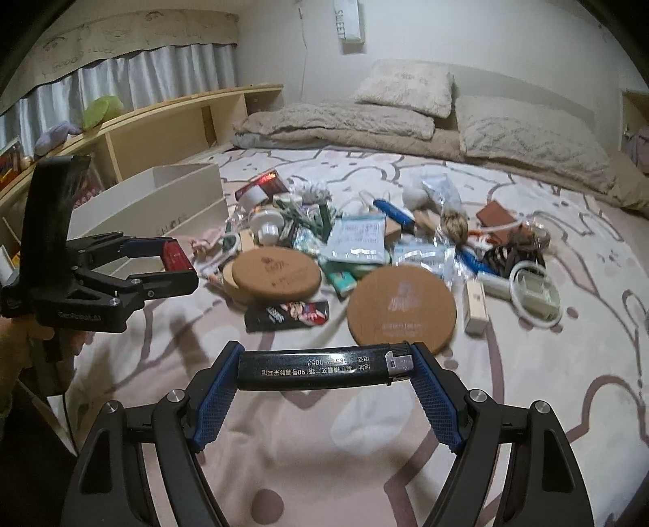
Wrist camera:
Which is closer: the spot at pixel [453, 168], the spot at pixel [177, 384]?
(a) the spot at pixel [177, 384] (b) the spot at pixel [453, 168]
=> (a) the spot at pixel [177, 384]
The spot at pixel [199, 174] nearer to the lens than the spot at pixel [372, 380]?
(a) Yes (b) No
=> (b) No
what depth is the spot at pixel [326, 191] at
(a) 26.8 inches (b) 17.4 inches
=> (b) 17.4 inches
How far off is the spot at pixel [351, 489] from whoever took this picture?
(a) 4.4 inches (b) 1.5 inches (c) 2.1 inches (d) 3.1 inches
=> (a) 4.4 inches
depth of the spot at pixel [521, 393]
(a) 5.5 inches (b) 25.0 inches (c) 11.7 inches (d) 53.3 inches
=> (a) 5.5 inches
